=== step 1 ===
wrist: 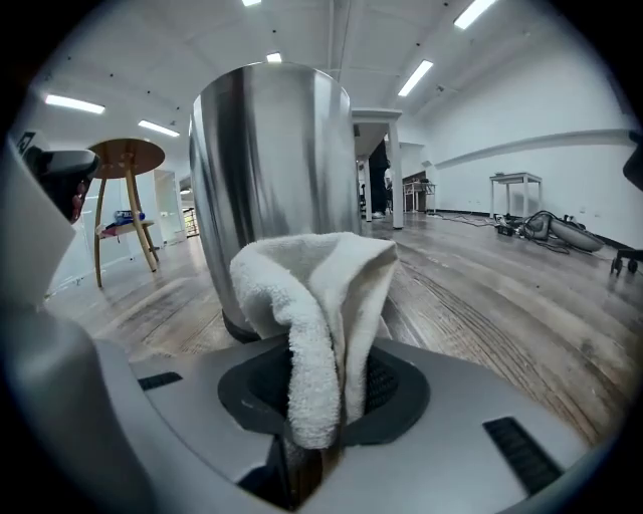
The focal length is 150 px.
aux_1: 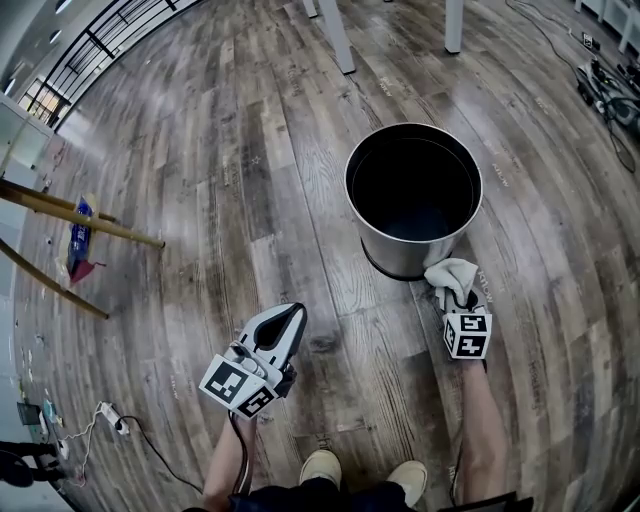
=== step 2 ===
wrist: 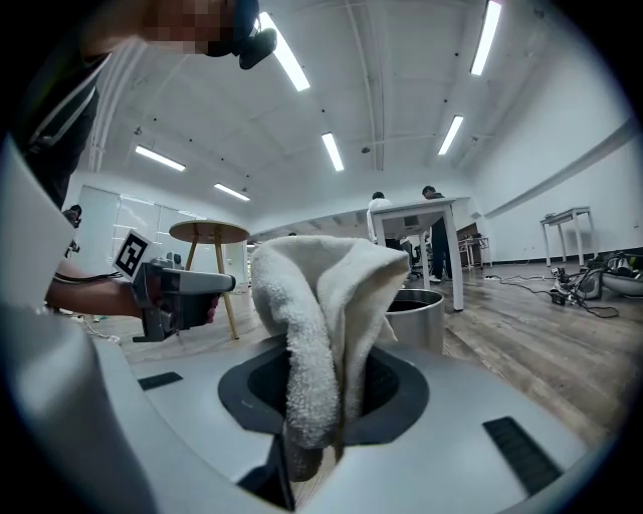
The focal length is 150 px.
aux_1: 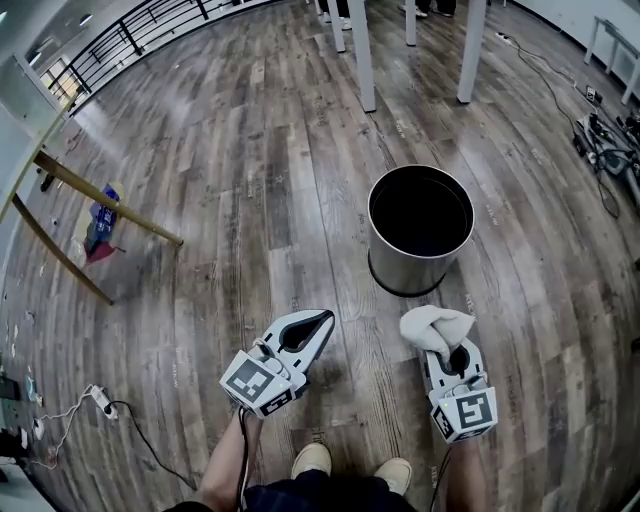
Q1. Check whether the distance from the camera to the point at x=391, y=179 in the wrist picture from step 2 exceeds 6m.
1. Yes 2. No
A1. 2

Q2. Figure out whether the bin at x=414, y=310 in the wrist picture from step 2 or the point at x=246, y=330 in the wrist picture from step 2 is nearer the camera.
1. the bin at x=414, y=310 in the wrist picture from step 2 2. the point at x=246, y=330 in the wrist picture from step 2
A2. 1

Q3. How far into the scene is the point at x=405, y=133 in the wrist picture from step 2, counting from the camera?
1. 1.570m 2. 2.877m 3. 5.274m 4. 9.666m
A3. 2

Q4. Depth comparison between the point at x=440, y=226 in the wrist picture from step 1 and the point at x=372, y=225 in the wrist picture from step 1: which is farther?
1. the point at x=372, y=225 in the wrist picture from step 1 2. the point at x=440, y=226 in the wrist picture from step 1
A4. 1

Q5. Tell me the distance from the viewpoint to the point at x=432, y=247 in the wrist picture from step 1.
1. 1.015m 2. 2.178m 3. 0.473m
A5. 3

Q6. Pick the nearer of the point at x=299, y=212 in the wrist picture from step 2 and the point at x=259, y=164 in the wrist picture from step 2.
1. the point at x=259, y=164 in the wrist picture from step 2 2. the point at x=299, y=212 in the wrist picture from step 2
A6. 1

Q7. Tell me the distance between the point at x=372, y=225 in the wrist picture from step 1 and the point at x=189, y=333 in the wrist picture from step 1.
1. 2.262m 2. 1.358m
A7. 2

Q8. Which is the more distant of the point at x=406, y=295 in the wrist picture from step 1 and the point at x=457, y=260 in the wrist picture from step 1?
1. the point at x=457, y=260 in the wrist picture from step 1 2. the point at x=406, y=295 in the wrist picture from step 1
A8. 1

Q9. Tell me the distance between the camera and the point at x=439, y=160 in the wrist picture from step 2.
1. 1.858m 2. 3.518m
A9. 2

